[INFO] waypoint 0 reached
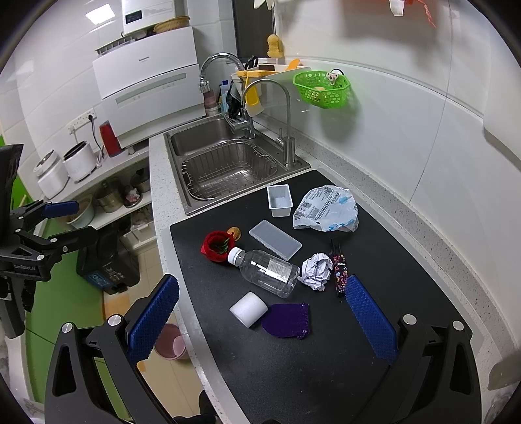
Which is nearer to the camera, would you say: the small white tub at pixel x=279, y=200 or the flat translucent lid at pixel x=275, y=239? flat translucent lid
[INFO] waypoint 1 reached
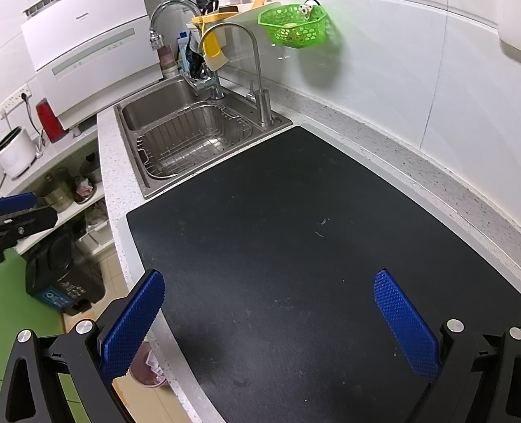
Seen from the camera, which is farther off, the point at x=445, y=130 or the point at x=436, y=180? point at x=436, y=180
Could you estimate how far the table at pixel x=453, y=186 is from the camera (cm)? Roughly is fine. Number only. 35
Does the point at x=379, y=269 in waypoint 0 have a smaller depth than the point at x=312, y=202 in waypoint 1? yes
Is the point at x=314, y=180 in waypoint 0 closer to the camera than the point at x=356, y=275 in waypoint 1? no
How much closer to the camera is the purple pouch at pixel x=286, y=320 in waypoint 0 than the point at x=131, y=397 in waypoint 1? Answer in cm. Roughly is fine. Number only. 58
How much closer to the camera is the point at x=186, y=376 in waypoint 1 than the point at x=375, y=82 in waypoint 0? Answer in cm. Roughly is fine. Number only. 6
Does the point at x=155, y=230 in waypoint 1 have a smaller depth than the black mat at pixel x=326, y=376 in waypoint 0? no
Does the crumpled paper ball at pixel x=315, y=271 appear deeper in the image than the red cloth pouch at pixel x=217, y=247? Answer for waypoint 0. no
